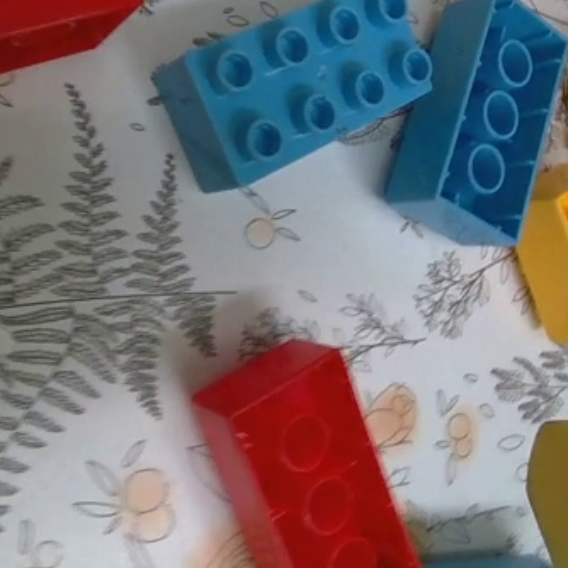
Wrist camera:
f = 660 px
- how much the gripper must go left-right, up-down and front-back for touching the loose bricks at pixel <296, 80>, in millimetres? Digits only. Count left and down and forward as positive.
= -19, -33, +81
